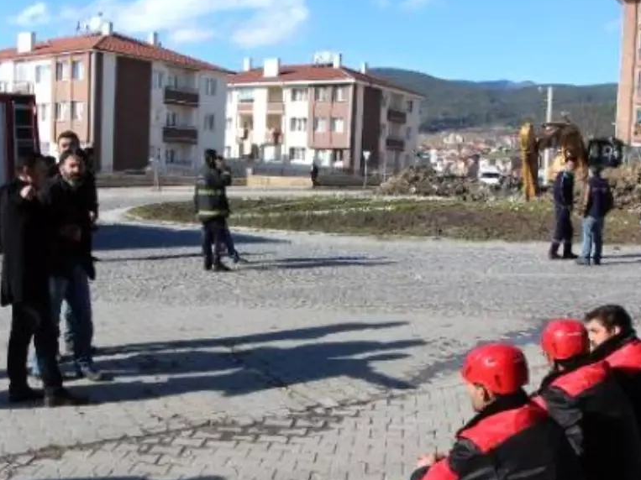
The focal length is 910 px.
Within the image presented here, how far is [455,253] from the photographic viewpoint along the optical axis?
657 inches

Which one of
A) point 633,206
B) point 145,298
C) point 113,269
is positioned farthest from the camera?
point 633,206

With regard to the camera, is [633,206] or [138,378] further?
[633,206]

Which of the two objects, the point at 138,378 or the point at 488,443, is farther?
the point at 138,378

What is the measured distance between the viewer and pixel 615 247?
1760cm

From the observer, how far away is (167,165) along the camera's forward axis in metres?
66.6

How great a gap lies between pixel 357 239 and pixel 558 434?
50.8ft

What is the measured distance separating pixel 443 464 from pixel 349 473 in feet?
5.23

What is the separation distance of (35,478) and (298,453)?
1442mm

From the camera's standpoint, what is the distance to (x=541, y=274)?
1369 cm

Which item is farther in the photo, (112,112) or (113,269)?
(112,112)

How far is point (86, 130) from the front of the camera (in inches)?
2471

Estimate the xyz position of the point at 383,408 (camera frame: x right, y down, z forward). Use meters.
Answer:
(0.44, 1.17, 6.33)

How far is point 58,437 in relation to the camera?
18.1ft

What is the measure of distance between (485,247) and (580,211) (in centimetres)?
252

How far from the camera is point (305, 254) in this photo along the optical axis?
627 inches

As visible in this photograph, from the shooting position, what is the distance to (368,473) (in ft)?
16.3

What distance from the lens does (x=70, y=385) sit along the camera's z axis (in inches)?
264

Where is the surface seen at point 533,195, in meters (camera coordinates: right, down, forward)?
(6.72, -1.39, 28.32)

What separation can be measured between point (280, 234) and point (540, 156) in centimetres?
1411

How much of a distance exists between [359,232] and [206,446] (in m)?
14.7

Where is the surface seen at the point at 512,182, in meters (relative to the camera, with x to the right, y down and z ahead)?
(8.09, -2.43, 38.02)

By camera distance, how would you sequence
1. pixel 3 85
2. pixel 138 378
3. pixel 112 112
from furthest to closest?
pixel 112 112
pixel 3 85
pixel 138 378
